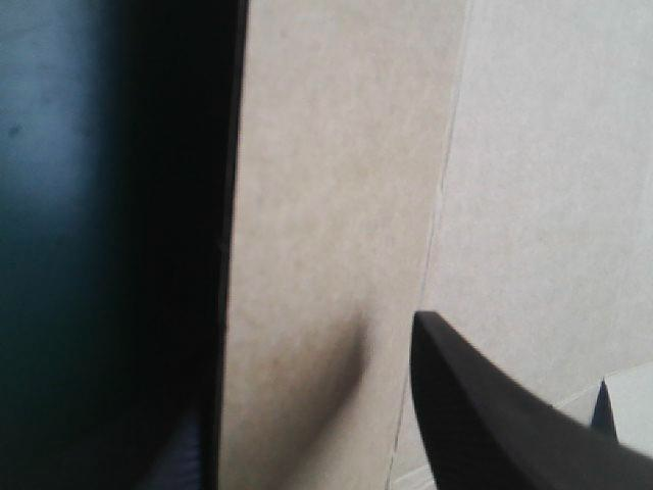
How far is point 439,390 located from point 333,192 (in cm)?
4.2

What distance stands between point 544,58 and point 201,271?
0.414 feet

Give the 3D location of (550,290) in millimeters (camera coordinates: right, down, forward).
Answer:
(90, 28, 201)

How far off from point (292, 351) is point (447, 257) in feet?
0.258

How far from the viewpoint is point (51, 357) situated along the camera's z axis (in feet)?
0.307

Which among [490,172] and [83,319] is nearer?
[83,319]

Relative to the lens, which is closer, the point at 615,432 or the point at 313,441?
the point at 313,441

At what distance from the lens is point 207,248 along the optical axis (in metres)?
0.109

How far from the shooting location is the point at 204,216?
0.106 metres

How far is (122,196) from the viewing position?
9.4 cm

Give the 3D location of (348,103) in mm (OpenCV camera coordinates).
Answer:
(5, -21, 92)

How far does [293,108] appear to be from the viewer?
8.2 centimetres

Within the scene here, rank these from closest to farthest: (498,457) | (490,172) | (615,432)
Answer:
(498,457) → (490,172) → (615,432)

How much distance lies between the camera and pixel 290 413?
9.8cm

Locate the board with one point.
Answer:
(327, 184)

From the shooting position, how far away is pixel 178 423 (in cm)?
7.5

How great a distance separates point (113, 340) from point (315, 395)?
0.042 meters

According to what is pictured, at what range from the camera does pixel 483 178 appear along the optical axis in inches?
6.23
